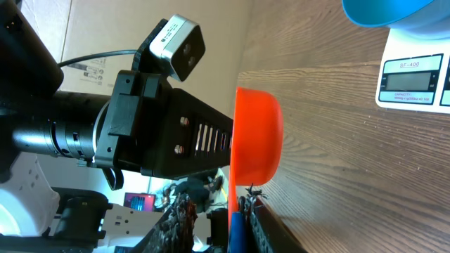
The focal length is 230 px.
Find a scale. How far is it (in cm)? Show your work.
Position in the image: (413, 88)
Edges: (412, 109), (418, 39)
Apparent span = √((418 − 412)² + (109 − 39)²) = 70 px
True span ≈ 8.4 cm
Depth = focal length × true span / apparent span = 230 × 8.4 / 70 = 27.6 cm
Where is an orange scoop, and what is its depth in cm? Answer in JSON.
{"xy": [256, 144], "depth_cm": 12.1}
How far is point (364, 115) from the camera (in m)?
0.35
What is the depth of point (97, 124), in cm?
16.2
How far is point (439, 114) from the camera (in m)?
0.26
